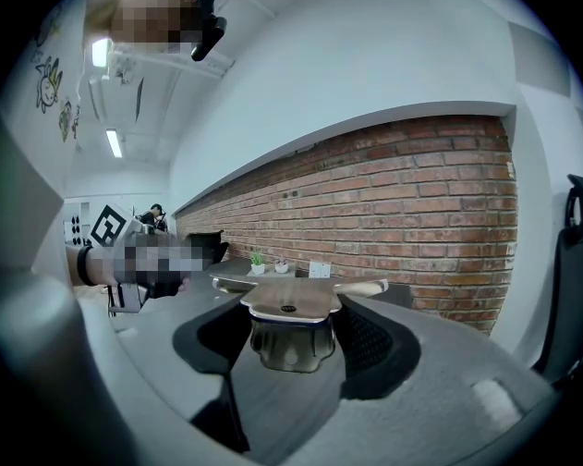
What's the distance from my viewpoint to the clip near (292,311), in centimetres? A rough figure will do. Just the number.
8

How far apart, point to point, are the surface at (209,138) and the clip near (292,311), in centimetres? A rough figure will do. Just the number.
165

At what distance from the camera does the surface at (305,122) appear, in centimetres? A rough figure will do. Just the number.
51

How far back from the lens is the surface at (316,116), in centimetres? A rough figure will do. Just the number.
47

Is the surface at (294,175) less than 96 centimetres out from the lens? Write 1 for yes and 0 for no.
1

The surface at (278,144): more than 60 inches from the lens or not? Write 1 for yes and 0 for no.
0

